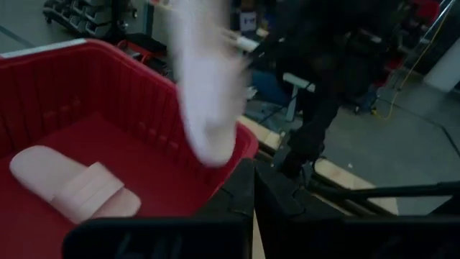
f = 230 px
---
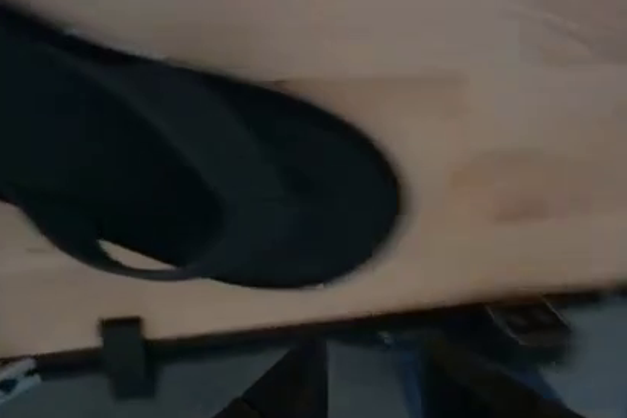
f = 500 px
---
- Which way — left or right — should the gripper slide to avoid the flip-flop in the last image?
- Right.
